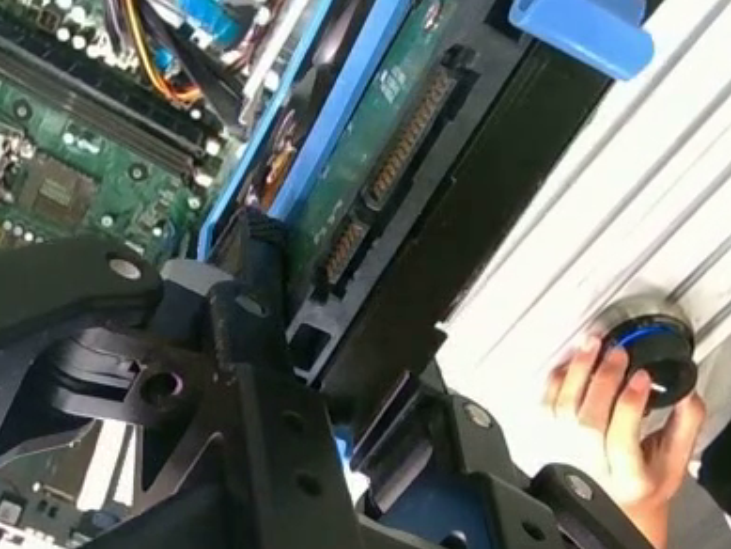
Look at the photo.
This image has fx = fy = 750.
Prompt: Which is further off, point column 267, row 307 or point column 132, row 0? Format: JSON
Response: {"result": "point column 132, row 0"}

Prompt: Is the gap between the camera and point column 123, row 232 smaller than 930 millimeters? Format: JSON
Response: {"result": true}

Prompt: Which sits closer to the camera, point column 654, row 433 or the disk near column 412, row 130, in this frame? Format: JSON
Response: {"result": "disk near column 412, row 130"}

Prompt: please estimate depth for point column 74, row 85
Measure in millimetres. Roughly is fine. Format: JSON
Response: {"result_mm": 408}

Prompt: Point column 74, row 85 from the disk near column 412, row 130, distance in millimetres? Roughly is fine. Format: JSON
Response: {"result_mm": 346}

Prompt: Is the separation between point column 418, row 448 and the camera under 69 millimeters? Format: JSON
Response: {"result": false}

Prompt: Say the depth of point column 350, row 237. Measure in millimetres. Roughly is fine. Format: JSON
Response: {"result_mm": 126}

